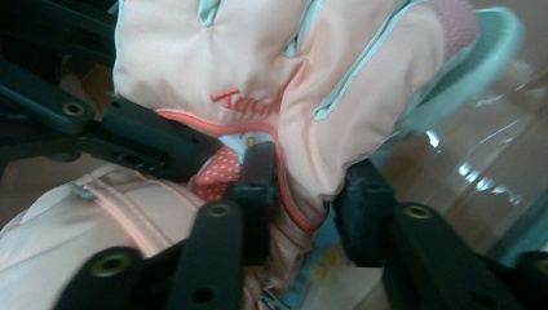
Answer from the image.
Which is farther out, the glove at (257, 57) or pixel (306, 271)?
Pixel (306, 271)

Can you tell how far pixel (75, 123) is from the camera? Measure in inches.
Roughly 3.2 inches

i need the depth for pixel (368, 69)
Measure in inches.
Roughly 3.0 inches

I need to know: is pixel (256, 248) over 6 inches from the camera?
No

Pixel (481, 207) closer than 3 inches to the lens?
No

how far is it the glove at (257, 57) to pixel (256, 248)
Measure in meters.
Roughly 0.056 meters

